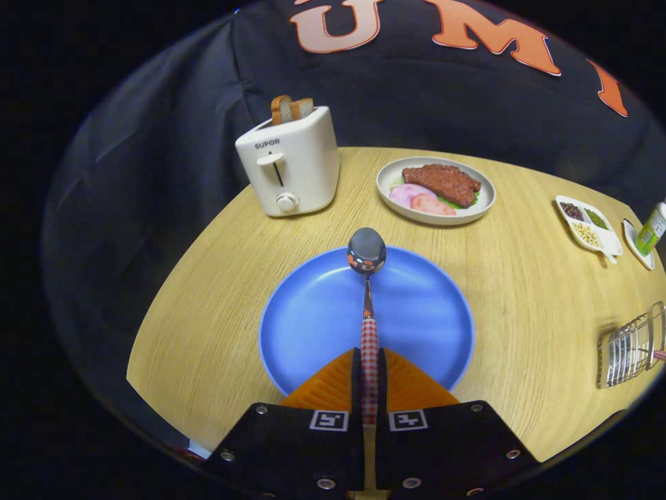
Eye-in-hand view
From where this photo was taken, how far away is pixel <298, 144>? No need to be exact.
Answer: Approximately 11 in.
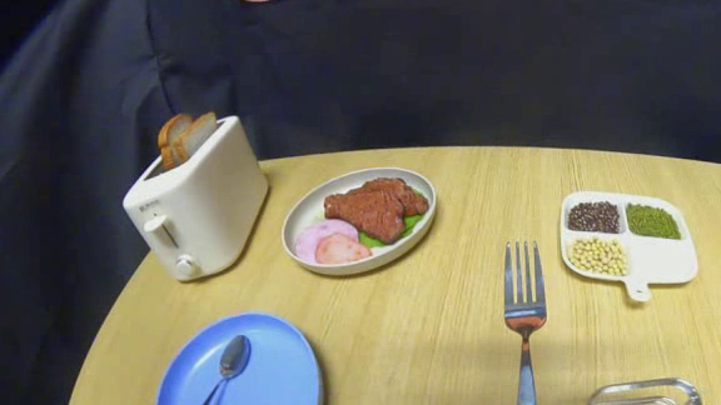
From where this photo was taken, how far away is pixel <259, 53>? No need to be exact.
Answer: Approximately 33 in.
